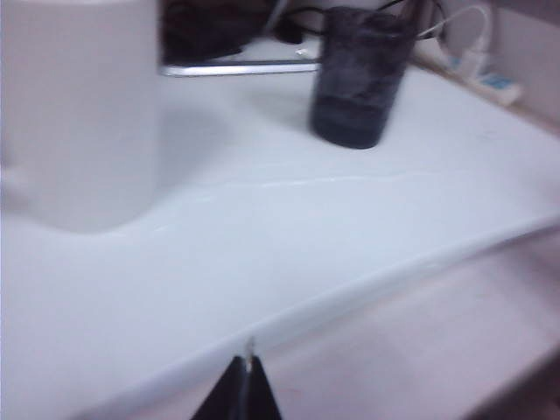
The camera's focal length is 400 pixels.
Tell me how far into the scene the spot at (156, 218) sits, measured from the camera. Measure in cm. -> 24.3 cm.
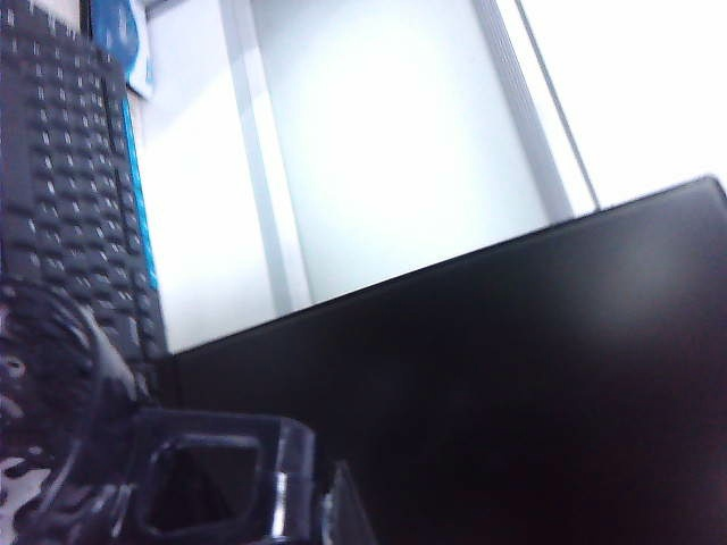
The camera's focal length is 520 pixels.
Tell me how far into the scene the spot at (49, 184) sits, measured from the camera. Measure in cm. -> 36.0 cm.
